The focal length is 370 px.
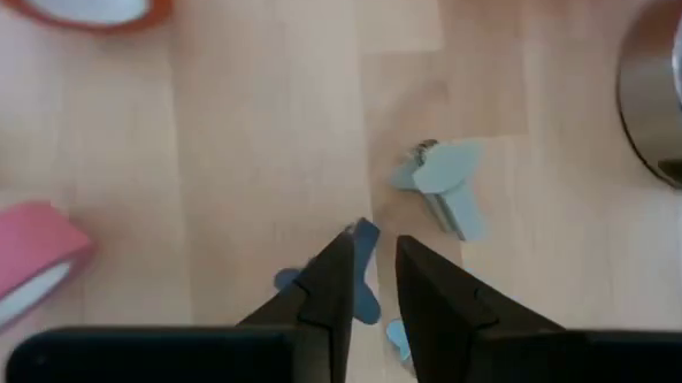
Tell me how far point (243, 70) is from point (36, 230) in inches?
4.27

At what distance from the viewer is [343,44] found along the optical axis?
0.192m

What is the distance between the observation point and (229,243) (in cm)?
18.4

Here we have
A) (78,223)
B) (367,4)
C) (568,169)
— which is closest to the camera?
(78,223)

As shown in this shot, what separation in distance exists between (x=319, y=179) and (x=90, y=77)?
0.383ft

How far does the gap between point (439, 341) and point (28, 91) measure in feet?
0.660

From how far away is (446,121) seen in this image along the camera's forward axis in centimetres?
20.2

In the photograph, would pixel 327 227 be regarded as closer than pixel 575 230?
Yes

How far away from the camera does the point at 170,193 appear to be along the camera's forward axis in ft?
0.585

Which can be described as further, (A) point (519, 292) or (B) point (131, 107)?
(A) point (519, 292)

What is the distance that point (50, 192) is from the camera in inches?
6.67

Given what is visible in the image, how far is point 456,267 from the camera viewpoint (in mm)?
83

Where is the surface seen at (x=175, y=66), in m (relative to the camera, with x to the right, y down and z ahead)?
(-0.079, -0.060, 0.178)

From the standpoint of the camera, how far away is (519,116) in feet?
0.687

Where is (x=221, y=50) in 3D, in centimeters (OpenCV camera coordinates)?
(-5.9, -6.9, 18.2)

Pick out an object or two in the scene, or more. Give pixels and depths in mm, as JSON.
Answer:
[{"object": "staple remover", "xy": [366, 284], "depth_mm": 194}]

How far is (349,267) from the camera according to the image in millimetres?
85

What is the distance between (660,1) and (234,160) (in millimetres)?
257
